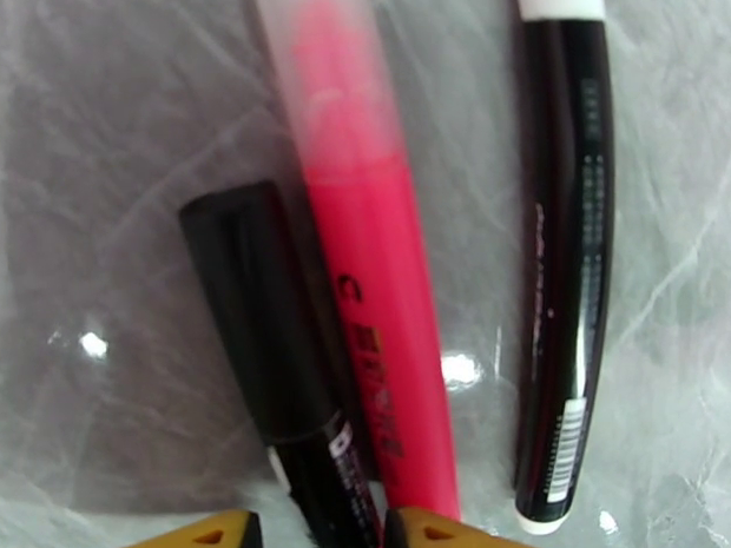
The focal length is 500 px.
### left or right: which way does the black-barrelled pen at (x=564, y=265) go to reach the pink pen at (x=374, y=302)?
left

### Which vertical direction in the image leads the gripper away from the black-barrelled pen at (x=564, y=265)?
down

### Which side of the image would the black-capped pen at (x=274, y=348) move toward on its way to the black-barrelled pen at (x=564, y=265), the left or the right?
right

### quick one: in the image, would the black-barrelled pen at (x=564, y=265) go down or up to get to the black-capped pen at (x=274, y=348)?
down

